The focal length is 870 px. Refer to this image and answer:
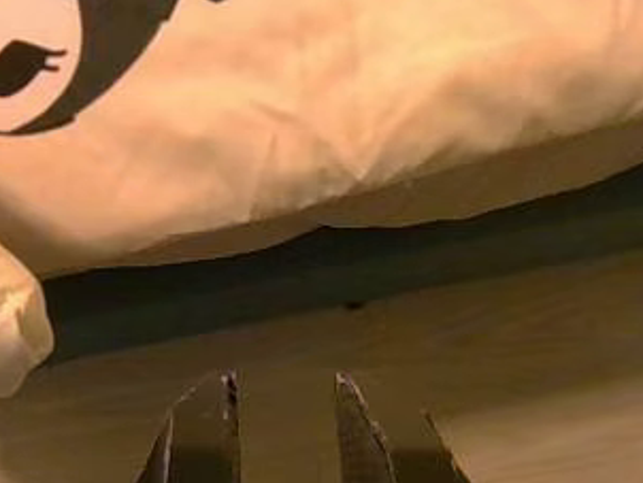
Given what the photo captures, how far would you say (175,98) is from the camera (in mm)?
294

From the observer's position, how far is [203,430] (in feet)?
0.293

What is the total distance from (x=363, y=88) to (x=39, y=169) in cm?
11.4

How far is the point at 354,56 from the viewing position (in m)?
0.301

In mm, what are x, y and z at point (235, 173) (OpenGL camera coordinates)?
(-29, 23, -301)

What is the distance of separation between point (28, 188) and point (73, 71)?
0.043 m

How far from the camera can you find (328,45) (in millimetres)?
299

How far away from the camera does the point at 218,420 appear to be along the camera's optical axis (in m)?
0.092

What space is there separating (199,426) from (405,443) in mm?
21

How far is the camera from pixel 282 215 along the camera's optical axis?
0.318m

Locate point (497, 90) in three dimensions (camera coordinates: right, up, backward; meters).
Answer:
(0.059, 0.050, -0.301)

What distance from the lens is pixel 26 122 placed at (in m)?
0.291

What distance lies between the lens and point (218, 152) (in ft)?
0.975

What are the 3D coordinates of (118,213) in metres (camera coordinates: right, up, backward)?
(-0.070, 0.009, -0.298)

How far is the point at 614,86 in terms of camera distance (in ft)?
0.963
